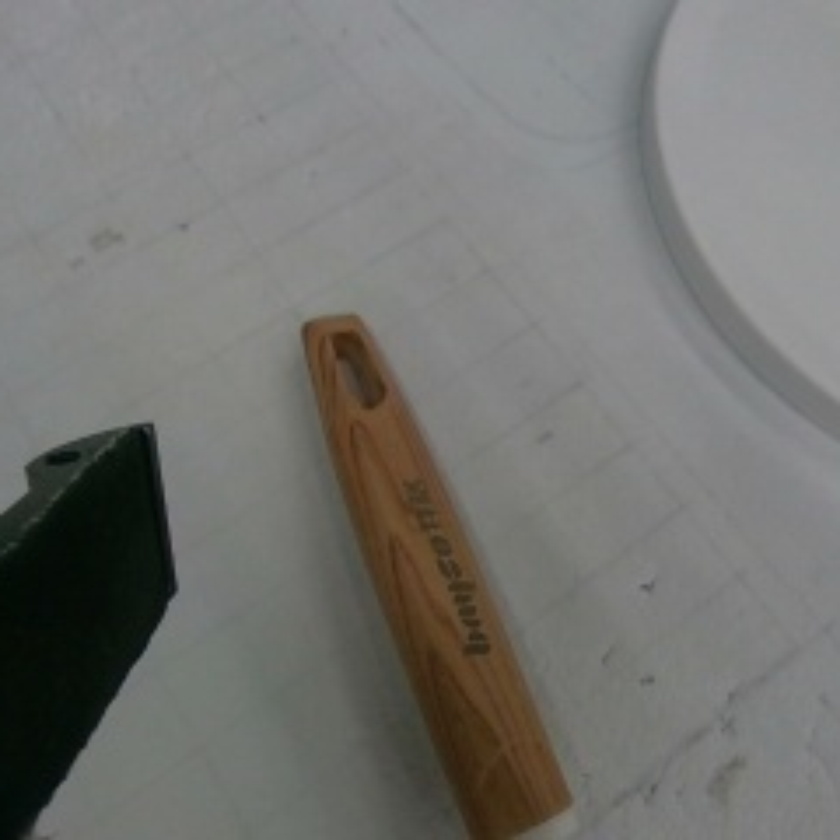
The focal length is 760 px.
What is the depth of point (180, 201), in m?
0.203
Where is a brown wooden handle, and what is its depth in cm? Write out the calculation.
Position in the image: (491, 747)
Edge pixels: (380, 592), (474, 554)
Size in pixels = sqrt((474 - 380)^2 + (592 - 554)^2) = 101 px
Real size: about 2.0 cm
Depth = focal length * real size / size in pixels = 760 * 2.0 / 101 = 15.0 cm
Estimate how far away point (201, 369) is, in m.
0.186
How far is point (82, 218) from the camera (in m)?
0.201
